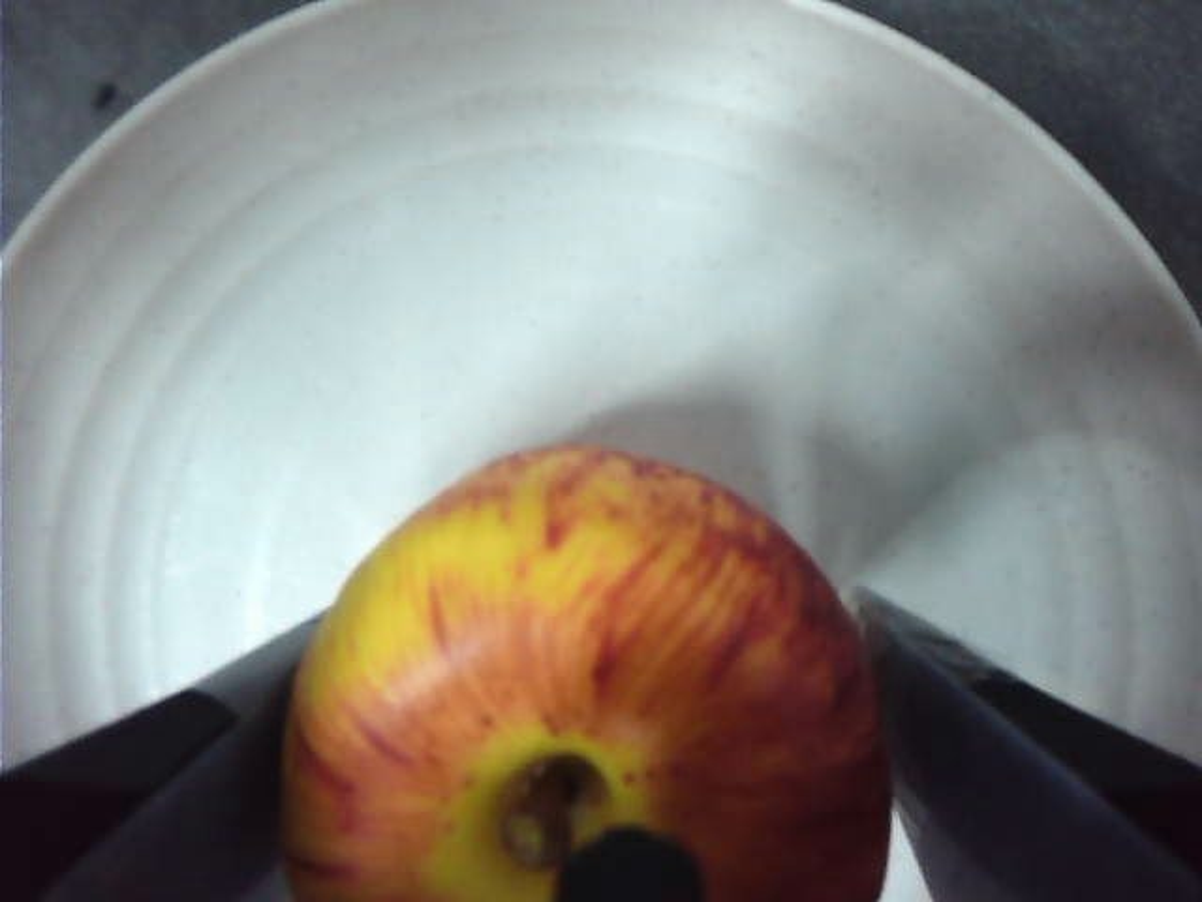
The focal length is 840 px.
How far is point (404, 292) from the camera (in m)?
0.145
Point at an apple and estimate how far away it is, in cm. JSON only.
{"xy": [586, 647], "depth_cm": 8.3}
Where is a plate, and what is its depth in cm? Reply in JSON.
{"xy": [406, 243], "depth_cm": 14.3}
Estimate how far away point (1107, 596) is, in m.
0.133
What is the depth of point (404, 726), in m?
0.083
